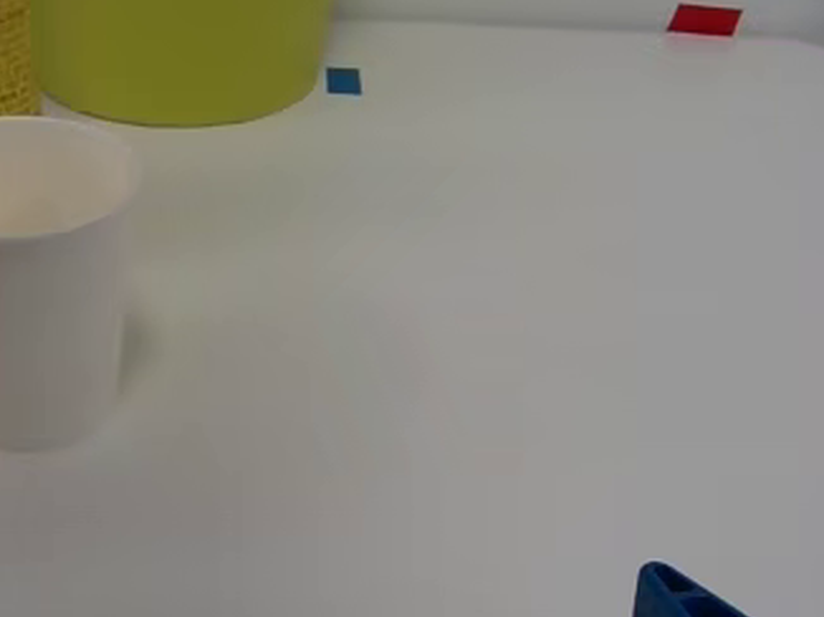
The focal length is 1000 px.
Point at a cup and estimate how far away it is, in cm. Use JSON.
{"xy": [18, 259], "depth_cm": 25.0}
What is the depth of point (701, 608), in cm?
13.4
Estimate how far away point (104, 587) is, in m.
0.26
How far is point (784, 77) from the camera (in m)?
0.59
